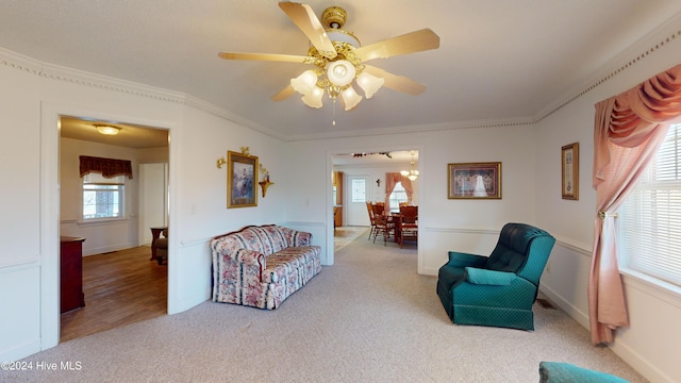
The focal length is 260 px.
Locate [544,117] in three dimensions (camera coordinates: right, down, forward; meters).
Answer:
(2.69, -0.98, 3.48)

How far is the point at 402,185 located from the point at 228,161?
688 cm

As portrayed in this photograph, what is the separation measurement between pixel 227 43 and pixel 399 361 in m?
2.74

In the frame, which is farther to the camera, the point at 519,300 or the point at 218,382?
the point at 519,300

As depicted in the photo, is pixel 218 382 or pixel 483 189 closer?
pixel 218 382

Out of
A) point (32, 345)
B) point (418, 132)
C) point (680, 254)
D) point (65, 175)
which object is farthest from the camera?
point (65, 175)

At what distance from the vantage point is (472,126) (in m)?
3.98

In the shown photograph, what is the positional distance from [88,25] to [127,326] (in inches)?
103

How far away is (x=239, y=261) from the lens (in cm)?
305

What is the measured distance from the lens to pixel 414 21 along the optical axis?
166 cm

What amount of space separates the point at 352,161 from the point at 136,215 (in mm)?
6248

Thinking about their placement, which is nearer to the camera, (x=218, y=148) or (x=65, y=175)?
(x=218, y=148)

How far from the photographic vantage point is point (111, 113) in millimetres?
2525

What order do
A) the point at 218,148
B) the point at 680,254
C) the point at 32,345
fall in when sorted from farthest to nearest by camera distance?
the point at 218,148 > the point at 32,345 > the point at 680,254

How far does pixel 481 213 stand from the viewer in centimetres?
400

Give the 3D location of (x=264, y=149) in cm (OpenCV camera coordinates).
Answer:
(-126, -70, 437)

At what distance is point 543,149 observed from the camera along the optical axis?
354cm

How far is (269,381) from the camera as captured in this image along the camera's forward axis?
6.07 feet

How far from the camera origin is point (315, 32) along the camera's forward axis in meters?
1.29

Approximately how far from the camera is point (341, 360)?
2.08 metres

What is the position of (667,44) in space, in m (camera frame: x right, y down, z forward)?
(2.15, -0.97, 1.73)

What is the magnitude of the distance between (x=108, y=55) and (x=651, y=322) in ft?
14.8

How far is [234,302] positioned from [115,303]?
1409mm
